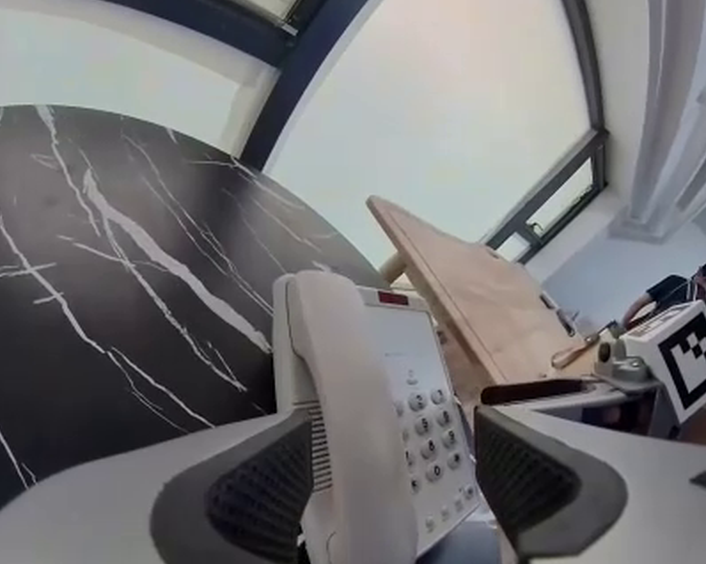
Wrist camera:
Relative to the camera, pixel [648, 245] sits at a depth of 187.6 cm.
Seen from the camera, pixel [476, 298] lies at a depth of 50.9 cm.
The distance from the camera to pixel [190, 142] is 35.8 cm.
